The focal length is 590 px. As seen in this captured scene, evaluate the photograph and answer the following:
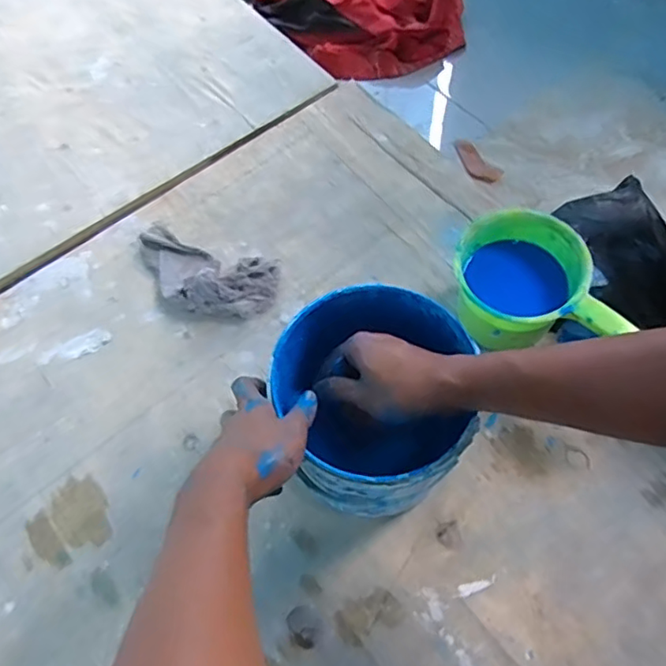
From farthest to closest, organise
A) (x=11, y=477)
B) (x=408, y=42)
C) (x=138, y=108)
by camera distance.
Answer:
(x=408, y=42)
(x=138, y=108)
(x=11, y=477)

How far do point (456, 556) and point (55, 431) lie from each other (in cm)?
46.1

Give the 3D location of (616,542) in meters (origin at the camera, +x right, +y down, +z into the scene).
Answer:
(0.289, 0.213, 0.597)

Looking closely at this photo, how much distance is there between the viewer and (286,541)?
0.608m

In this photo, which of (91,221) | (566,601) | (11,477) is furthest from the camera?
(91,221)

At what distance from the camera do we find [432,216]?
2.508 feet

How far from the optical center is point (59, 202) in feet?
2.571

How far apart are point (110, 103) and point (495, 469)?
28.76 inches

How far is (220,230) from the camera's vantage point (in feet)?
2.491

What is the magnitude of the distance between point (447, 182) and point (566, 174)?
23.6 cm

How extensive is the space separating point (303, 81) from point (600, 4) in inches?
22.87

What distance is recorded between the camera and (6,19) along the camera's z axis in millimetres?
946

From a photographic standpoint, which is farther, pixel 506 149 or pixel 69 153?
pixel 506 149

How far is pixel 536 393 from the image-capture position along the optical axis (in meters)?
0.403

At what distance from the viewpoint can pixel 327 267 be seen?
74.9cm

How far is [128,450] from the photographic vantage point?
2.140ft

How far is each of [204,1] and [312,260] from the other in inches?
20.06

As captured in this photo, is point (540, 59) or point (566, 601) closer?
point (566, 601)

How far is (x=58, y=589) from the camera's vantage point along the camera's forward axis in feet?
1.947

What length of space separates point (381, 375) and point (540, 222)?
0.284 metres

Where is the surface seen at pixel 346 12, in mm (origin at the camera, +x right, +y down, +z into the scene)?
(21, -529, 966)

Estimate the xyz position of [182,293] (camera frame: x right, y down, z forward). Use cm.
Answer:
(-18.0, -4.7, 70.0)

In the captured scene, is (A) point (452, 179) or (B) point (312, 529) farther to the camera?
(A) point (452, 179)
